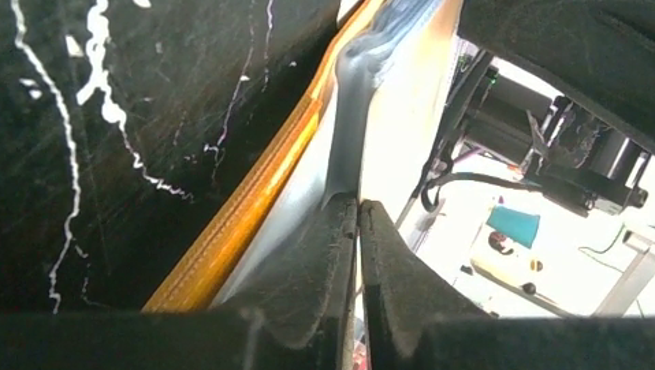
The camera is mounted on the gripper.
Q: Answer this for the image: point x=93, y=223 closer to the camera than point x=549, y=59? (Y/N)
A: Y
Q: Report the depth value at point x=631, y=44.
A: 5.7 inches
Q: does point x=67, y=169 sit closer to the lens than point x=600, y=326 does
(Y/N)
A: N
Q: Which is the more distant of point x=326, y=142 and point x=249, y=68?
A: point x=326, y=142
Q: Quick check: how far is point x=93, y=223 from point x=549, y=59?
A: 5.1 inches
